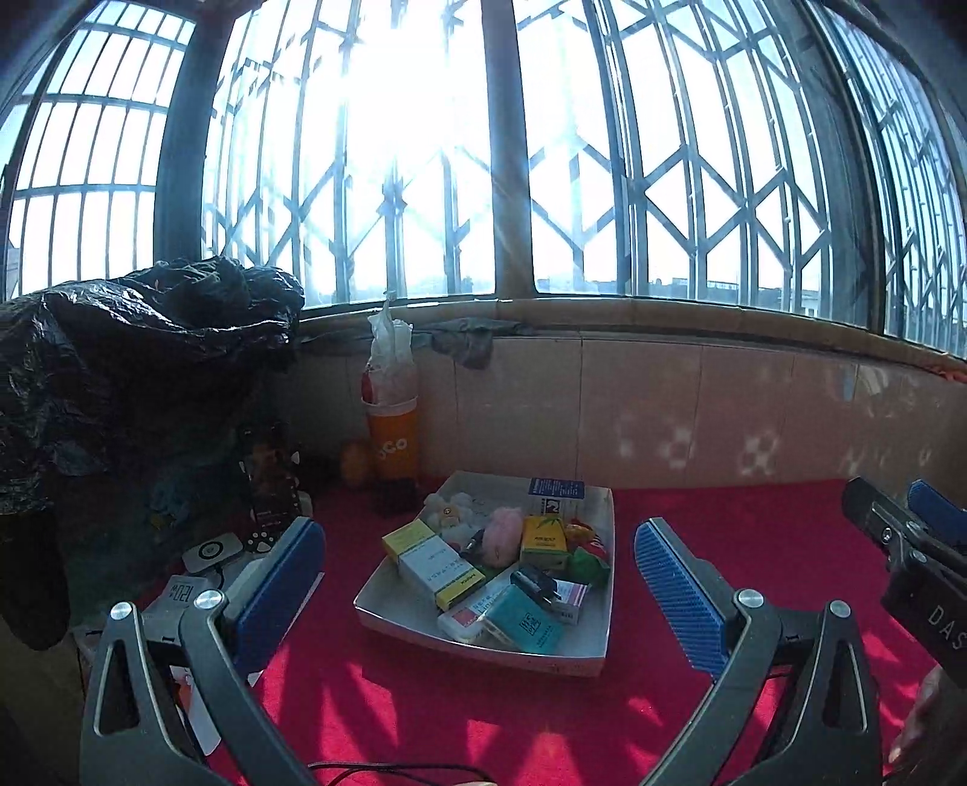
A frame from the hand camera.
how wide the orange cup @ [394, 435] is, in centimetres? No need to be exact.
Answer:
7 centimetres
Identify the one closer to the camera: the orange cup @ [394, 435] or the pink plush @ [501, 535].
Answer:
the pink plush
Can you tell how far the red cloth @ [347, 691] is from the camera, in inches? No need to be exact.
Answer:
10 inches
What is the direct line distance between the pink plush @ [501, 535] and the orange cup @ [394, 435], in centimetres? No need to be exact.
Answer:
23 centimetres
